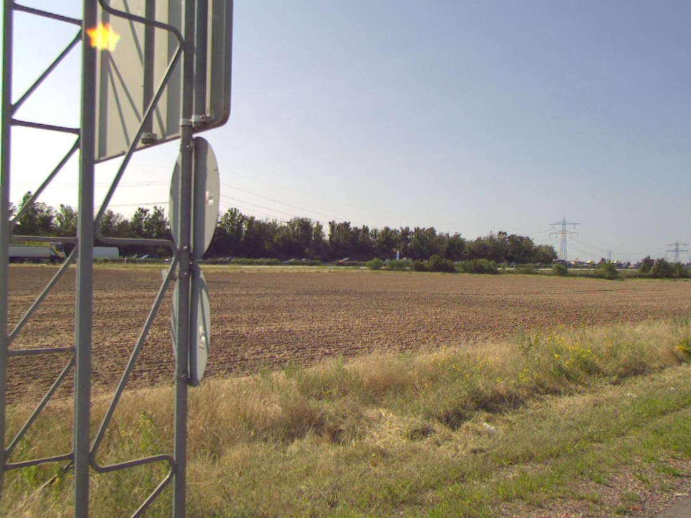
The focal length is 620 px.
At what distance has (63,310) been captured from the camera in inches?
643

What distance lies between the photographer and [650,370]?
987cm

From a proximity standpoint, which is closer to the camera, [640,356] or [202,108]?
[202,108]

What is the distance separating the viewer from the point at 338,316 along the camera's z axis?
1842 centimetres

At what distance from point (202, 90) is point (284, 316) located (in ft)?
48.1

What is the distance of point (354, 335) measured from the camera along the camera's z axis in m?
14.1

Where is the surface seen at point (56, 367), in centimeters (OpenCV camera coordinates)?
(-446, 160, 922)

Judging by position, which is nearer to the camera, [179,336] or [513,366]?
[513,366]

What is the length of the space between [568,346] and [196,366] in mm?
5829

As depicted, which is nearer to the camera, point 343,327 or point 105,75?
point 105,75

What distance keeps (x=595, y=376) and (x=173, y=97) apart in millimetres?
7479

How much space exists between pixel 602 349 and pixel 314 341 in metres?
5.54

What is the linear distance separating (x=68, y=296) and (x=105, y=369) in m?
14.3

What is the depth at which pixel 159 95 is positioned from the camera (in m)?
3.37

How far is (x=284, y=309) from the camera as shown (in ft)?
65.7

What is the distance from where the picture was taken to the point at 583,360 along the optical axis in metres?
9.35

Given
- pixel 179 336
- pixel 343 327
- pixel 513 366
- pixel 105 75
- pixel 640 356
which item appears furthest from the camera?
pixel 343 327

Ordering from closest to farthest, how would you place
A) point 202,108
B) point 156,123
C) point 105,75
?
point 105,75, point 156,123, point 202,108

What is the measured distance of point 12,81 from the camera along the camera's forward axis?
12.7 ft

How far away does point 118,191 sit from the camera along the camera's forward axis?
106 inches

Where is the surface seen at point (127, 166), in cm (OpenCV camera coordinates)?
(-102, -41, 281)

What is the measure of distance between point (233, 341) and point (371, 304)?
39.1ft

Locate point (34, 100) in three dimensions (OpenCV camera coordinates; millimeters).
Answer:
(-2045, -1004, 3935)
